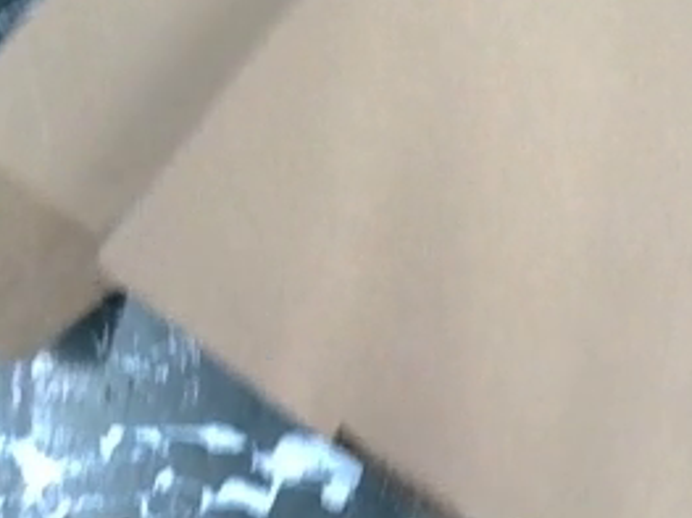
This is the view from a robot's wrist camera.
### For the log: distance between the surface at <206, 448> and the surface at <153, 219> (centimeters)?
7.9 cm.

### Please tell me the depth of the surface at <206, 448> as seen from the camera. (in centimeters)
29.1 cm.

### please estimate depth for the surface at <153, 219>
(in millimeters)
236 mm.

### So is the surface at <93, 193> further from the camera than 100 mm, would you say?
Yes.

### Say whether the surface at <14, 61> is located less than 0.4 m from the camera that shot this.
Yes.

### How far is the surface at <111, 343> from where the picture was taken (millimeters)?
294 mm.

